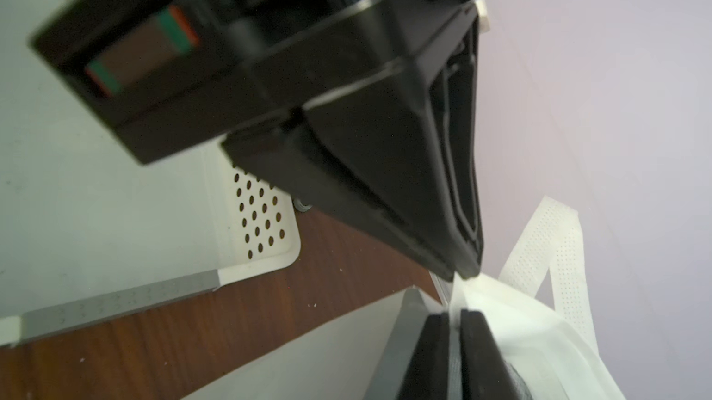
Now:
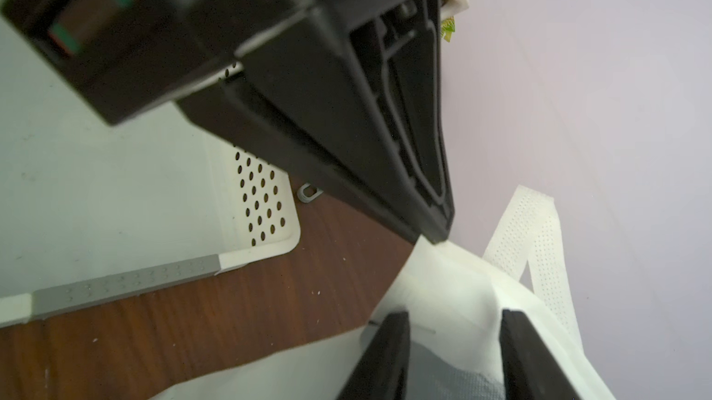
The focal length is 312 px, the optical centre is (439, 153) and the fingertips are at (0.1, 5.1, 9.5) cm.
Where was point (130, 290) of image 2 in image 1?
[125, 309]
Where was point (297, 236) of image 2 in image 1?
[297, 249]
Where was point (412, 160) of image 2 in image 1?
[456, 199]
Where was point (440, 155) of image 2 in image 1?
[473, 187]
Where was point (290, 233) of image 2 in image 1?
[290, 246]
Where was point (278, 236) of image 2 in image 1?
[277, 249]
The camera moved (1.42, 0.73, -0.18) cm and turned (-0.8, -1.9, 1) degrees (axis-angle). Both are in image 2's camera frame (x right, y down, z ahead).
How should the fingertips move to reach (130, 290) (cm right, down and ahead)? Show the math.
Match in image 1: (125, 309)
Lens distortion: small
Without the rotation = (125, 309) rotated by (0.8, 1.9, -1) degrees = (150, 304)
Parallax in x = 150 - 130 = 20 px
Pixels from centre = 150 - 439 = -289 px
Depth = (focal length × move right - pixels from centre × move ahead) / parallax = (312 × 1.42 - (-289) × (-0.18)) / 20 = (443.04 - 52.02) / 20 = 391.02 / 20 = 19.6 cm
Right of the camera ≈ -19.6 cm
Down from the camera ≈ 8.0 cm
From the fingertips = (right, down, depth) - fingertips = (-19.6, 8.0, 19.6) - (0.1, 5.1, 9.5) = (-19.7, 2.9, 10.1) cm
Between the fingers? no
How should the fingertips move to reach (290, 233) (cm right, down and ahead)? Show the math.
Match in image 1: (290, 246)
Lens distortion: small
Without the rotation = (290, 246) rotated by (0.8, 1.9, -1) degrees = (305, 242)
Parallax in x = 305 - 290 = 15 px
Pixels from centre = 305 - 439 = -134 px
Depth = (focal length × move right - pixels from centre × move ahead) / parallax = (312 × 1.42 - (-134) × (-0.18)) / 15 = (443.04 - 24.12) / 15 = 418.92 / 15 = 27.9 cm
Right of the camera ≈ -13.4 cm
Down from the camera ≈ 6.7 cm
From the fingertips = (right, down, depth) - fingertips = (-13.4, 6.7, 27.9) - (0.1, 5.1, 9.5) = (-13.5, 1.6, 18.4) cm
Between the fingers? no
